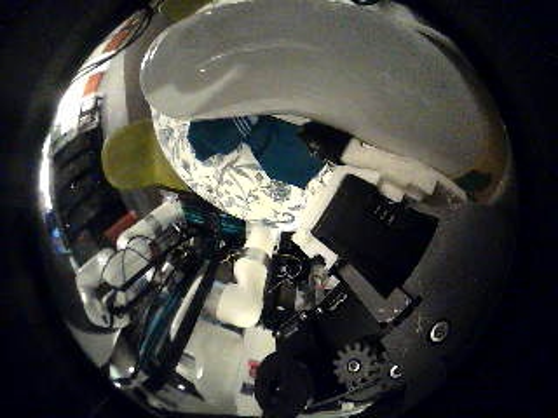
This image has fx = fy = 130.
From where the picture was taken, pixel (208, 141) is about 23cm away.
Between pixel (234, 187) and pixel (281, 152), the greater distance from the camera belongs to pixel (234, 187).
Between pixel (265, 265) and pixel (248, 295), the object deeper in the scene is pixel (265, 265).
